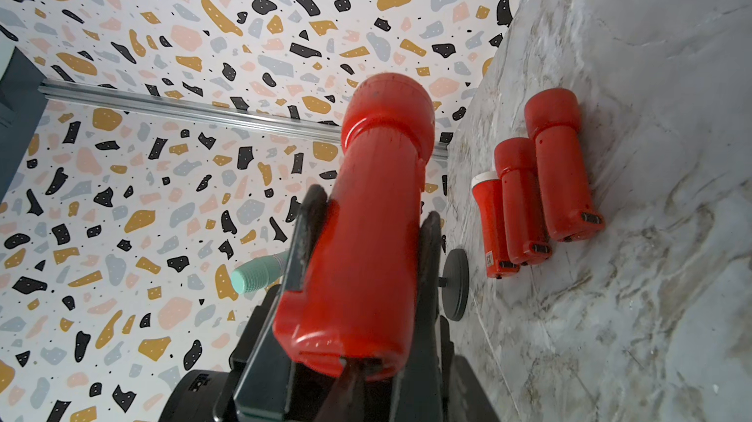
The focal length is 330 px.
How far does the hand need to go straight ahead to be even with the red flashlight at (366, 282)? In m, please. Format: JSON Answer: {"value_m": 0.009}
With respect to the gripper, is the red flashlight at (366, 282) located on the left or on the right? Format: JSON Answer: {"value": "left"}
